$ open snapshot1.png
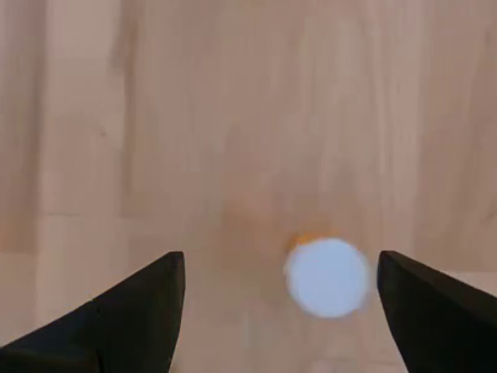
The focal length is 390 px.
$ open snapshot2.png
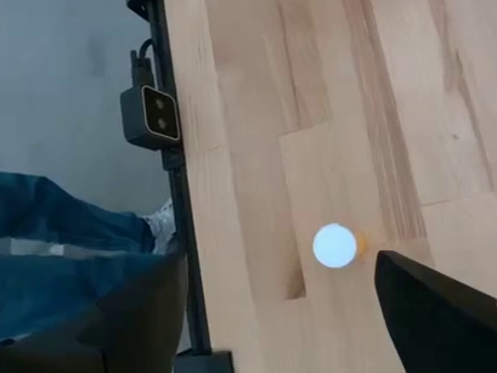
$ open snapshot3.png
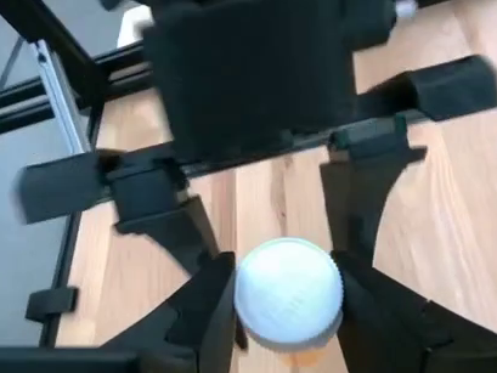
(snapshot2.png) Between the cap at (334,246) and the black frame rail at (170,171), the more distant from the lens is the black frame rail.
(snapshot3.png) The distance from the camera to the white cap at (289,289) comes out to 9.3 cm.
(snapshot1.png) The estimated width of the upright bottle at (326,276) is 2.7 cm.
